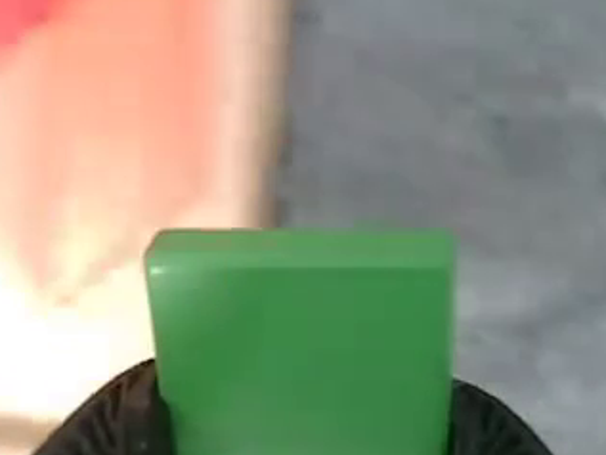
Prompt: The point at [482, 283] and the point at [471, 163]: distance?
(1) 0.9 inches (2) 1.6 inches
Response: 1

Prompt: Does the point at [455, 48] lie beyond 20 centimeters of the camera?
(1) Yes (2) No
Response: 2

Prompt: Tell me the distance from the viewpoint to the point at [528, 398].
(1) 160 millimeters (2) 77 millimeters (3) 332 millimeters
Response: 1

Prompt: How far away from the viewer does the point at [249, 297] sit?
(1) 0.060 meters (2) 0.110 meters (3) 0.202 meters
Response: 2

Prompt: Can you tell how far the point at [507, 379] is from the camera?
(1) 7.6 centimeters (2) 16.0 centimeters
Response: 2

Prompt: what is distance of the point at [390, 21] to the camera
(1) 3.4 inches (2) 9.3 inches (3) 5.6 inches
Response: 3

